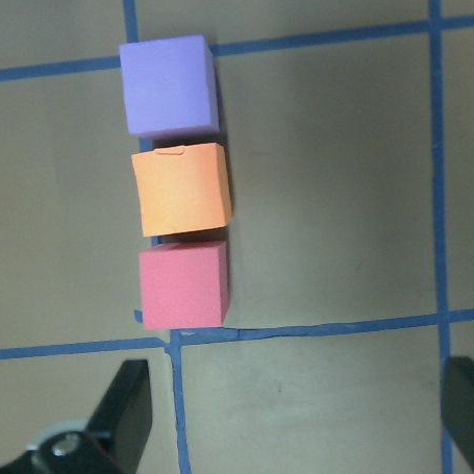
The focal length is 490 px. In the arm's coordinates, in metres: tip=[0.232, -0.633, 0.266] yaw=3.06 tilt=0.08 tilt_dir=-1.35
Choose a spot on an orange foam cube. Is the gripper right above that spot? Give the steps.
Orange foam cube: at (180, 189)
Where the gripper would land: (289, 251)
Error right in the image ≈ -0.078 m
Error up in the image ≈ 0.055 m
Image right, in the arm's axes = (cos(yaw), sin(yaw)) = (cos(3.06), sin(3.06)) = (-0.997, 0.082)
Image up, in the arm's axes = (-sin(yaw), cos(yaw)) = (-0.082, -0.997)
Move = error right · image right + error up · image up = -0.078 · (-0.997, 0.082) + 0.055 · (-0.082, -0.997) = (0.073, -0.061) m
New position = tip + move = (0.232, -0.633) + (0.073, -0.061) = (0.305, -0.694) m
Length of the move = √(0.073² + (-0.061)²) = 0.095 m
Lined up (within 0.02 m)? 0.095 ≥ 0.02, so no
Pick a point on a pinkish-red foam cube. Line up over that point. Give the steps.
Pinkish-red foam cube: at (184, 282)
Where the gripper would land: (289, 251)
Error right in the image ≈ -0.077 m
Error up in the image ≈ -0.014 m
Image right, in the arm's axes = (cos(yaw), sin(yaw)) = (cos(3.06), sin(3.06)) = (-0.997, 0.082)
Image up, in the arm's axes = (-sin(yaw), cos(yaw)) = (-0.082, -0.997)
Move = error right · image right + error up · image up = -0.077 · (-0.997, 0.082) + (-0.014) · (-0.082, -0.997) = (0.078, 0.008) m
New position = tip + move = (0.232, -0.633) + (0.078, 0.008) = (0.310, -0.625) m
Length of the move = √(0.078² + 0.008²) = 0.078 m
Lined up before the move (within 0.02 m)? 0.078 ≥ 0.02, so no
